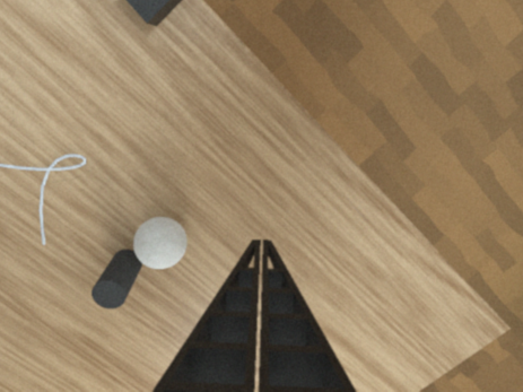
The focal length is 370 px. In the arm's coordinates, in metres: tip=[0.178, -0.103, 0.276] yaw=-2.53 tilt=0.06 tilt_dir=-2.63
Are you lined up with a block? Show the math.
Block: pixel (151, 0)
Where the gripper would land: (252, 132)
Error right in the image ≈ -0.090 m
Error up in the image ≈ 0.121 m
Image right, in the arm's axes = (cos(yaw), sin(yaw)) = (cos(-2.53), sin(-2.53)) = (-0.819, -0.574)
Image up, in the arm's axes = (-sin(yaw), cos(yaw)) = (0.574, -0.819)
Move = error right × image right + error up × image up = -0.090 × (-0.819, -0.574) + 0.121 × (0.574, -0.819) = (0.143, -0.047) m
New position = tip + move = (0.178, -0.103) + (0.143, -0.047) = (0.321, -0.150) m
Distance to move = √(0.143² + (-0.047)²) = 0.151 m
Lined up (within 0.02 m)? 0.151 ≥ 0.02, so no
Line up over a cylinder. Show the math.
Cylinder: pixel (116, 279)
Where the gripper would land: (252, 132)
Error right in the image ≈ -0.138 m
Error up in the image ≈ -0.144 m
Image right, in the arm's axes = (cos(yaw), sin(yaw)) = (cos(-2.53), sin(-2.53)) = (-0.819, -0.574)
Image up, in the arm's axes = (-sin(yaw), cos(yaw)) = (0.574, -0.819)
Move = error right × image right + error up × image up = -0.138 × (-0.819, -0.574) + (-0.144) × (0.574, -0.819) = (0.030, 0.197) m
New position = tip + move = (0.178, -0.103) + (0.030, 0.197) = (0.208, 0.094) m
Distance to move = √(0.030² + 0.197²) = 0.199 m
Lined up already (within 0.02 m)? 0.199 ≥ 0.02, so no
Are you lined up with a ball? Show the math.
Ball: pixel (159, 243)
Where the gripper would land: (252, 132)
Error right in the image ≈ -0.093 m
Error up in the image ≈ -0.105 m
Image right, in the arm's axes = (cos(yaw), sin(yaw)) = (cos(-2.53), sin(-2.53)) = (-0.819, -0.574)
Image up, in the arm's axes = (-sin(yaw), cos(yaw)) = (0.574, -0.819)
Move = error right × image right + error up × image up = -0.093 × (-0.819, -0.574) + (-0.105) × (0.574, -0.819) = (0.016, 0.139) m
New position = tip + move = (0.178, -0.103) + (0.016, 0.139) = (0.194, 0.036) m
Distance to move = √(0.016² + 0.139²) = 0.140 m
Lined up (within 0.02 m)? 0.140 ≥ 0.02, so no
